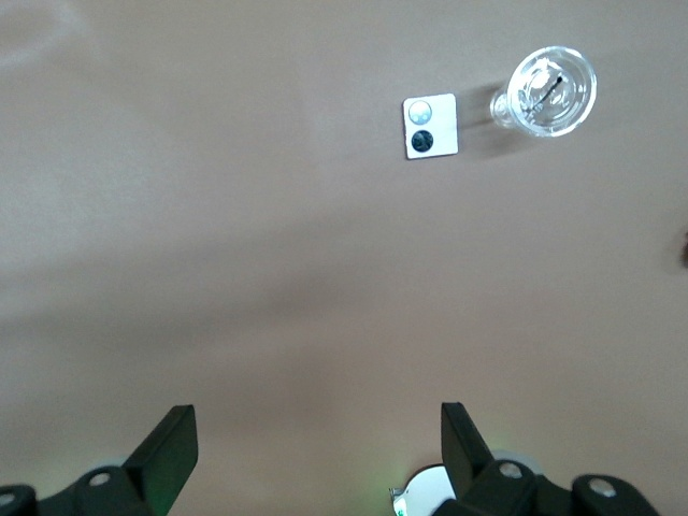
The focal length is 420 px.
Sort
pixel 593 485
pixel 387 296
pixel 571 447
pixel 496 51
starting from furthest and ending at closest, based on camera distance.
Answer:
pixel 571 447 → pixel 387 296 → pixel 496 51 → pixel 593 485

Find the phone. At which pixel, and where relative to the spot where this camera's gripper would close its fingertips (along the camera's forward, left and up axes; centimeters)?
[430, 127], offset (45.2, -13.5, 25.6)

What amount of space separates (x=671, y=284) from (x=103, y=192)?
3.019ft

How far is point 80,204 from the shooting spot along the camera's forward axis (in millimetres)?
676

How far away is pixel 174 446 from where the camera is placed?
5.15 inches

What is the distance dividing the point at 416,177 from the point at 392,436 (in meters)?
0.460

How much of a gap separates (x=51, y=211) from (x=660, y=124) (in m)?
0.954

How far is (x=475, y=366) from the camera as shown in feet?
2.316

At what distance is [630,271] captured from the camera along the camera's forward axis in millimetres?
651

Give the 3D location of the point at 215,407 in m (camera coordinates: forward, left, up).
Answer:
(0.756, 0.239, -0.271)

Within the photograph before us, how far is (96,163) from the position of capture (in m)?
0.659

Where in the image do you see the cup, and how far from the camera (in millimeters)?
(552, 90), 460 millimeters

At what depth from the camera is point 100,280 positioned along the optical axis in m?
0.707

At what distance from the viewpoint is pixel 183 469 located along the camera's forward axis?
0.139 metres

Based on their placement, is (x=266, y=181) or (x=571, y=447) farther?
(x=571, y=447)

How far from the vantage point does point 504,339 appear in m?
0.691

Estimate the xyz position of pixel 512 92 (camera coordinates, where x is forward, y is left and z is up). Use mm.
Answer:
(474, -190, 191)

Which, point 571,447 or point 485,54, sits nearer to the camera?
point 485,54

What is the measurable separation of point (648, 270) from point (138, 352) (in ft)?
2.837
